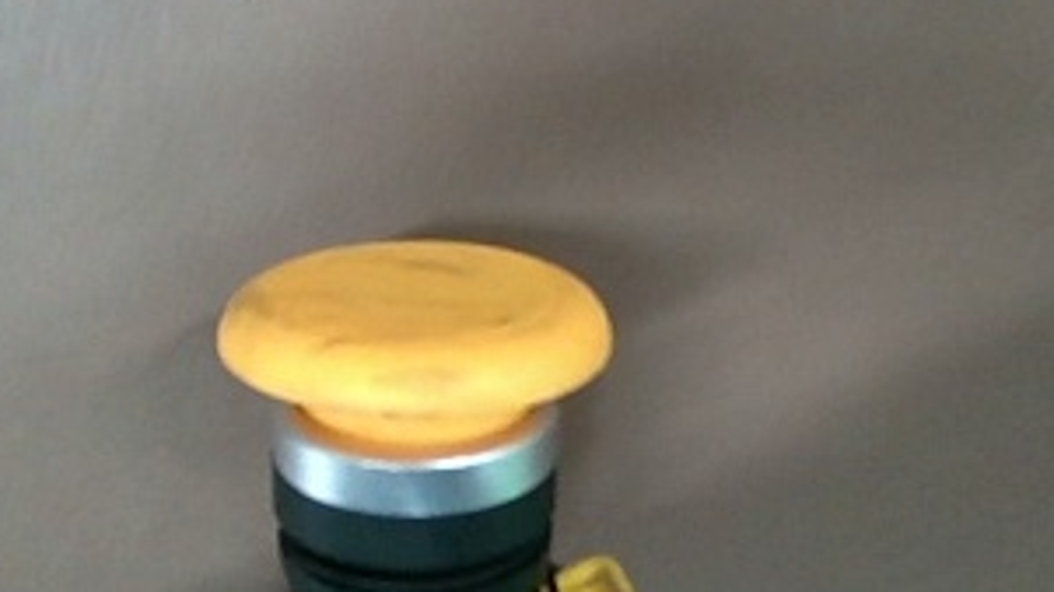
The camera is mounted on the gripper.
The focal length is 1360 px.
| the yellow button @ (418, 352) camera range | 12.9 centimetres |
